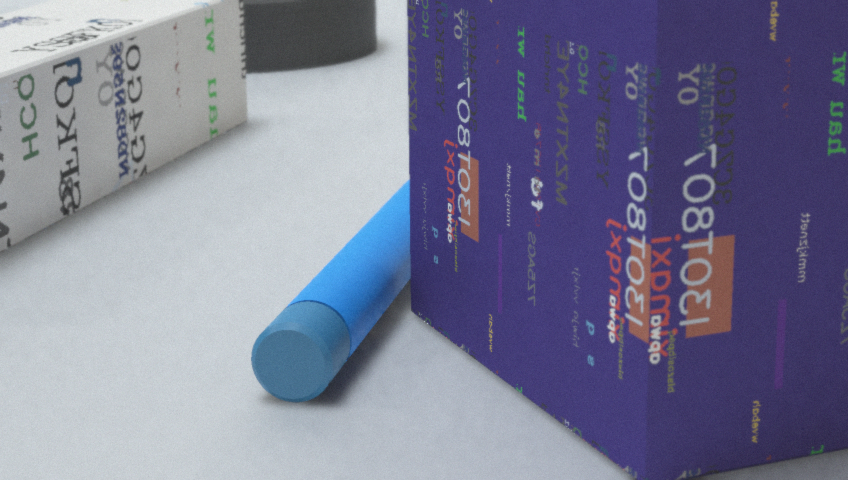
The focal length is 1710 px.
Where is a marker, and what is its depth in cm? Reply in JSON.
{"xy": [336, 307], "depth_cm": 29.4}
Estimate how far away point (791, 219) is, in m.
0.248
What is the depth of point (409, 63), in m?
0.316
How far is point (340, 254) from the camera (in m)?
0.323
